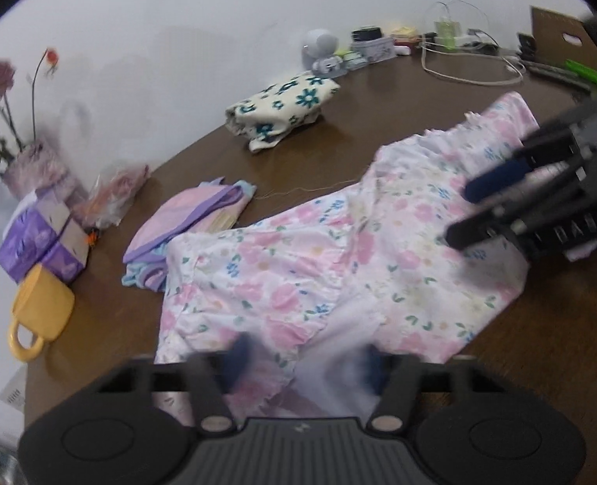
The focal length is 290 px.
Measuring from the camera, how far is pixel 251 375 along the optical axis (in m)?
0.14

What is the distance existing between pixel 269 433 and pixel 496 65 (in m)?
0.75

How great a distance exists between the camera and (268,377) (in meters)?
0.14

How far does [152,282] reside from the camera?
25.9cm

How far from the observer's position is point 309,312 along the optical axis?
0.526ft

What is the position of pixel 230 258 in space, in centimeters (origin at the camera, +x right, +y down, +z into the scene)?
(-4.6, 1.1, 19.2)

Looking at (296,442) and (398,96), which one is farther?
(398,96)

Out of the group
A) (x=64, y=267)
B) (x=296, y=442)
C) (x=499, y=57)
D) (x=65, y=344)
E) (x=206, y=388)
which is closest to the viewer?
(x=296, y=442)

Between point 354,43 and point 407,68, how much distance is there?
0.611ft

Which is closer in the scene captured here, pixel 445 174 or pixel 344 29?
pixel 445 174

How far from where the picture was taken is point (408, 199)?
0.21 meters

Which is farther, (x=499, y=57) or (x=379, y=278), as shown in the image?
(x=499, y=57)

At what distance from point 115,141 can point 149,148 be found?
0.08m

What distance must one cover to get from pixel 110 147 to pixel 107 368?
50.2 centimetres

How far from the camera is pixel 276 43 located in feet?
1.90

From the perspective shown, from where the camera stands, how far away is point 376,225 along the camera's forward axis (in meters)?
0.20

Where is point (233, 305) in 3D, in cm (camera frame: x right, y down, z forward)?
(-3.9, 3.7, 16.7)

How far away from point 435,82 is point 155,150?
592 mm

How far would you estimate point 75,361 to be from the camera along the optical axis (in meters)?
0.25

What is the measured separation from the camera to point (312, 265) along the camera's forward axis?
0.587ft

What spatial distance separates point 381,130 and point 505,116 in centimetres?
17.0

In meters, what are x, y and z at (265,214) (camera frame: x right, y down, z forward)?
(-0.033, -0.028, 0.292)

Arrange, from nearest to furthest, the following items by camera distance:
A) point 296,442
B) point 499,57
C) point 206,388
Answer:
point 296,442
point 206,388
point 499,57
